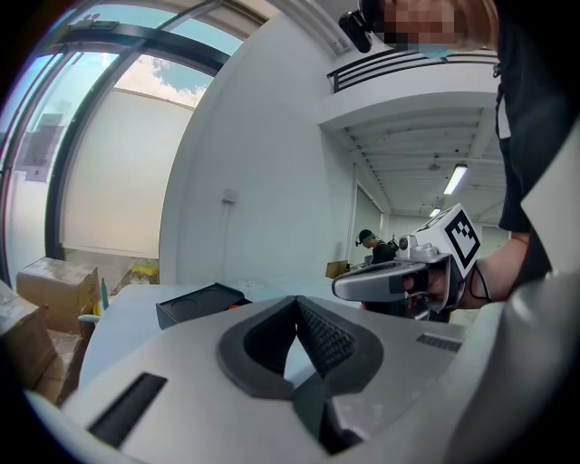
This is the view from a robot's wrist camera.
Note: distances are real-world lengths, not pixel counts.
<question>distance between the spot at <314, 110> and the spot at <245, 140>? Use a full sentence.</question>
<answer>In the real scene, the spot at <314, 110> and the spot at <245, 140> are separated by 1165 millimetres, point to point.</answer>
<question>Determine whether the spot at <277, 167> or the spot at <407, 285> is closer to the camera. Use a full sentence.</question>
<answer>Weighing the spot at <277, 167> against the spot at <407, 285> for camera distance, the nearer is the spot at <407, 285>.</answer>
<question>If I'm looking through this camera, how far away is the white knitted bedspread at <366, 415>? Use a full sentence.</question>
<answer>I can't find the white knitted bedspread in this picture.</answer>
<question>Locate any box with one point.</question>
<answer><199, 304></answer>
